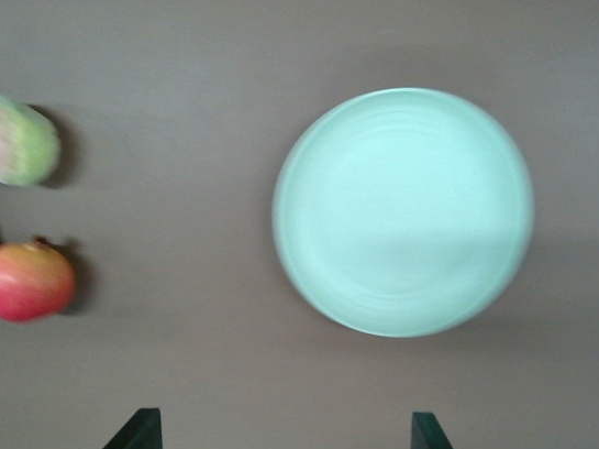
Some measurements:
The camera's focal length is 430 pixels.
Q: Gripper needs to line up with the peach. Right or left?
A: left
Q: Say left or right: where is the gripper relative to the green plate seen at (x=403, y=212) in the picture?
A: left
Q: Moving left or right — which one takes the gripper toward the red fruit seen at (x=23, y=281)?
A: left
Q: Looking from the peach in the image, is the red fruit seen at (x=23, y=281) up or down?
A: down
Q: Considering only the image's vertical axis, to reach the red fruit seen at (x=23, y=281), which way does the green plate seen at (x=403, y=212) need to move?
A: down
